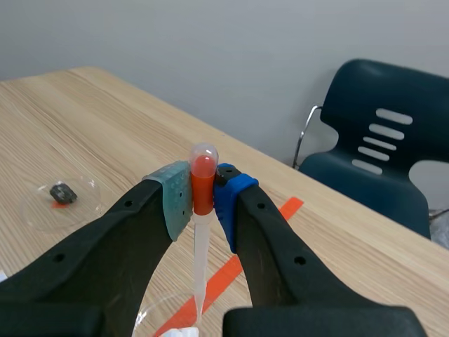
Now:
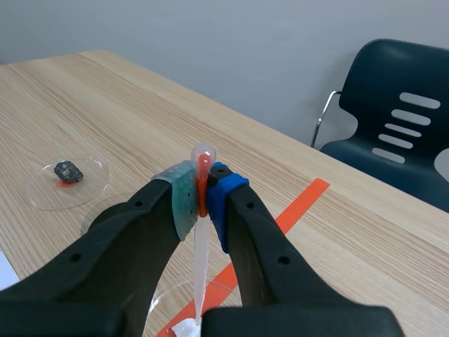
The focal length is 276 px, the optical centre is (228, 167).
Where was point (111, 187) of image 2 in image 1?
[102, 207]
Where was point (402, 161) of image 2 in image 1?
[379, 172]
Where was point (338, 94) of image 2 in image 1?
[319, 109]
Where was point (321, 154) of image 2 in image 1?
[297, 173]
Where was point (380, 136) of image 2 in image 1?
[359, 148]
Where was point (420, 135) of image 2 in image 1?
[395, 148]
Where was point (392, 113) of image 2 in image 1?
[369, 127]
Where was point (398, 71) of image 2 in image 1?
[374, 89]
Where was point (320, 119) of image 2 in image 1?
[302, 132]
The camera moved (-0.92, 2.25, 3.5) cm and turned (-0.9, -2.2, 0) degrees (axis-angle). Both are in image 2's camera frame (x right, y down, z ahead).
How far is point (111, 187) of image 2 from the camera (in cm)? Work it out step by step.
Match in image 1: (102, 207)
Lens distortion: small
With the camera's turn undone = (102, 207) rotated by (0.9, 2.2, 0) degrees = (115, 202)
Shift in y = 202 − 187 = 15 px
Pixels from centre = 202 − 167 = 35 px
Depth = (focal length × move down − pixels from centre × move ahead) ÷ shift = (276 × 2.25 − 35 × 3.5) ÷ 15 = (621 − 122.5) ÷ 15 = 498.5 ÷ 15 = 33.2 cm
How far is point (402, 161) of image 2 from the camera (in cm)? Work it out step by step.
Match in image 1: (379, 172)
Lens distortion: small
With the camera's turn undone = (379, 172) rotated by (0.9, 2.2, 0) degrees = (393, 168)
Shift in x = 393 − 402 = -9 px, too small to triangulate
Estimated depth ≈ 94.6 cm
